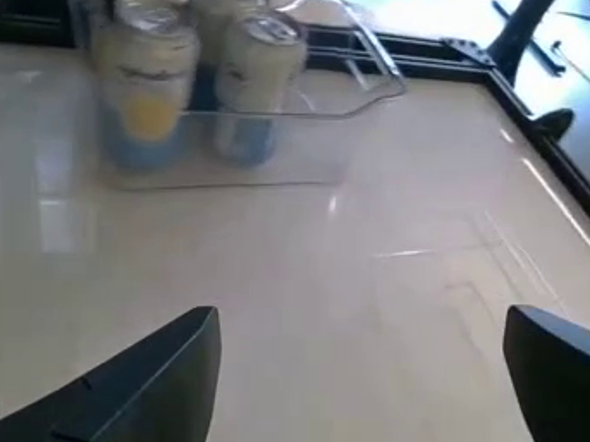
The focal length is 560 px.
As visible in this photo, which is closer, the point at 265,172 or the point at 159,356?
the point at 159,356

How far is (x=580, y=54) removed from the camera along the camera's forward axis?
11.377 feet

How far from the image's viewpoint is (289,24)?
433 millimetres

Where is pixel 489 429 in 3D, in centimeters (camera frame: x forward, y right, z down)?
(38.7, 13.8, 14.8)

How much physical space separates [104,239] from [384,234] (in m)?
0.234

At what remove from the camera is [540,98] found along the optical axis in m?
2.899

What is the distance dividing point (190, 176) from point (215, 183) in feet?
0.075

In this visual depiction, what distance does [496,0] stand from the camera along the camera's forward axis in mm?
3525

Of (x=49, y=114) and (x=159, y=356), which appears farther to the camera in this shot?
(x=49, y=114)

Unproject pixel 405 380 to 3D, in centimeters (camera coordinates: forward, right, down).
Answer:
(39.6, 7.9, 11.5)

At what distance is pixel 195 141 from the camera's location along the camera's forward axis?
1.494 feet

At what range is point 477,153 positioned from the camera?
632 mm

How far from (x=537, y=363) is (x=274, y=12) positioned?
1.306ft

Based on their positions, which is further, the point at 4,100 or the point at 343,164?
the point at 343,164

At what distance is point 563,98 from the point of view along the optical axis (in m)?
2.978

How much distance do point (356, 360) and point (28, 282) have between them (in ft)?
0.746

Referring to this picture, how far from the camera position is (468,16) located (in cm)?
330.0

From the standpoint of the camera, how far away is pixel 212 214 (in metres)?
0.452

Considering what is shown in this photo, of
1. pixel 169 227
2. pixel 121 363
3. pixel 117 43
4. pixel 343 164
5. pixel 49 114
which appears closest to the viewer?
pixel 121 363

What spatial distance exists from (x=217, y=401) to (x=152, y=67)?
225 mm

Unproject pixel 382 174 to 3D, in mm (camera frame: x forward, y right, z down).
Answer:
(553, 87, -46)

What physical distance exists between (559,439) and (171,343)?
63 millimetres

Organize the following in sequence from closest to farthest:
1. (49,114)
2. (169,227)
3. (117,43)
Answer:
(117,43) → (169,227) → (49,114)
